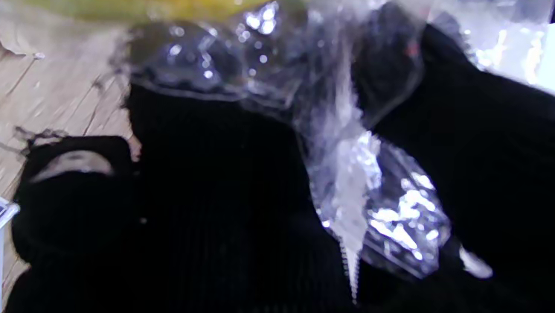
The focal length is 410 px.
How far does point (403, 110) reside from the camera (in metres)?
0.075

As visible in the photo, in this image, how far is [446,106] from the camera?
2.76 inches

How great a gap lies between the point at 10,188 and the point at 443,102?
0.259 metres

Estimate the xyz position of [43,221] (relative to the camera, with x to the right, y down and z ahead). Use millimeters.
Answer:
(-39, 11, 68)

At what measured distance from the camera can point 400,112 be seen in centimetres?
7.5

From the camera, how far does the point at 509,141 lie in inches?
2.48

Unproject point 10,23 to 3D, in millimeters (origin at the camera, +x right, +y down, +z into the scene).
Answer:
(-104, -52, 150)

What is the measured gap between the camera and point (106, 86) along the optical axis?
11.59 inches

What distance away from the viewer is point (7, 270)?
0.335 metres

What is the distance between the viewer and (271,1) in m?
0.080

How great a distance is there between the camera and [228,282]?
66mm

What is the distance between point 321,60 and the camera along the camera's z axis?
8.3cm

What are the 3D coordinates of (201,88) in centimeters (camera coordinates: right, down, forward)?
(-1.4, -1.3, 7.6)
